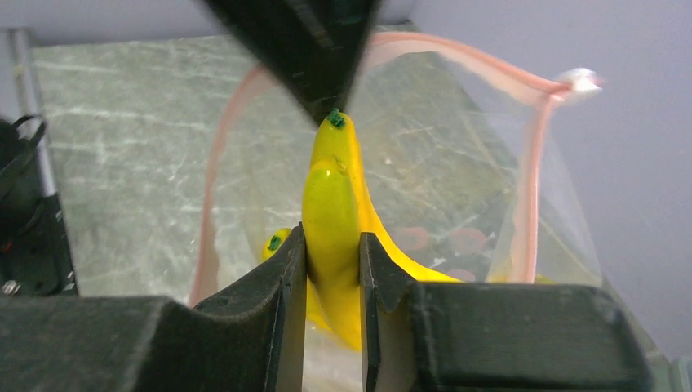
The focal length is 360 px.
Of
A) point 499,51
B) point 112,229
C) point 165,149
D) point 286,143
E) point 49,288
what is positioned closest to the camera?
point 49,288

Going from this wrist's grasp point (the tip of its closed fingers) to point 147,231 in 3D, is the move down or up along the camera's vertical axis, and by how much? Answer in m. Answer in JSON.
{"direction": "down", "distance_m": 0.025}

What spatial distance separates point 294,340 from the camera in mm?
103

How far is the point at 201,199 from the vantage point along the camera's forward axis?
17.91 inches

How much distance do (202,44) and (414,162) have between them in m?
0.408

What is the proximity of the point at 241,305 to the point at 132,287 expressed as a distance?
38.6cm

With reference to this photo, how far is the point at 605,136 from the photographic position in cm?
55.1

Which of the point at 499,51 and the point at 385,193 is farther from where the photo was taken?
the point at 499,51

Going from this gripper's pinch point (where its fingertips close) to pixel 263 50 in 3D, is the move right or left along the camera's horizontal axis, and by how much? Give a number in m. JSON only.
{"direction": "left", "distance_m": 0.025}

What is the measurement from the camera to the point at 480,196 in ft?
1.987

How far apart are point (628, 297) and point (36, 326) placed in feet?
2.468

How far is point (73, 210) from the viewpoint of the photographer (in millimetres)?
404

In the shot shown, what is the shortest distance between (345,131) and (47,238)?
40.8cm

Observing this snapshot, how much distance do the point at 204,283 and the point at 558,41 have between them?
0.641 metres

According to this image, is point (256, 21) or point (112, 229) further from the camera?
point (112, 229)

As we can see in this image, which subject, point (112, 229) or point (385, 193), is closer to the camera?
point (112, 229)

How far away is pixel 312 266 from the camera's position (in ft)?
0.437

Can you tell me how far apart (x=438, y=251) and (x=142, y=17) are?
22.92 inches

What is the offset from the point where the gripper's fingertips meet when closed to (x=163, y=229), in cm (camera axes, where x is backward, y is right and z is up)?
(-27.4, -22.1, -2.3)

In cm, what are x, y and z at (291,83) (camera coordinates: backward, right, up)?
(-13.6, -2.3, 4.3)

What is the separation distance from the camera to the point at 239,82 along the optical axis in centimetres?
57.1

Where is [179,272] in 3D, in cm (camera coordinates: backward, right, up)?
(-40.5, -19.8, -9.0)

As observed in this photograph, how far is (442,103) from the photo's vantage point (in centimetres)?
70.1

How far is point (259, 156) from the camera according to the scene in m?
0.513

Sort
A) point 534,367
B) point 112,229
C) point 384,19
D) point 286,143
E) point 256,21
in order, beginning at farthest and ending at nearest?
point 384,19 → point 286,143 → point 112,229 → point 256,21 → point 534,367

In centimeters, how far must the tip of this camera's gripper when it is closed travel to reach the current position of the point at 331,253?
2.1

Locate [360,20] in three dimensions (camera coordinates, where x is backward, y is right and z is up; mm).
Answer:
(-121, 3, 60)
